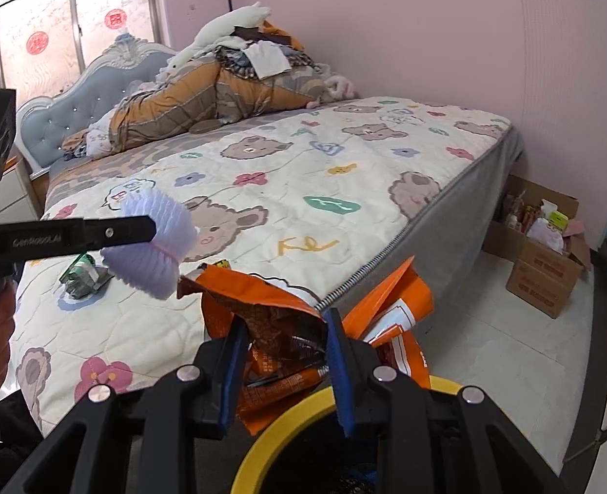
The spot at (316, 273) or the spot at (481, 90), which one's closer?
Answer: The spot at (316, 273)
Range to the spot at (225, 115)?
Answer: 143.3 centimetres
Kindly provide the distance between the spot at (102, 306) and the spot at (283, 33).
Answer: 187.0 centimetres
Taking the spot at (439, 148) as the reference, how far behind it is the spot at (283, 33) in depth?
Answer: 78.5 centimetres
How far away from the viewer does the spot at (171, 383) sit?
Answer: 7.0 centimetres
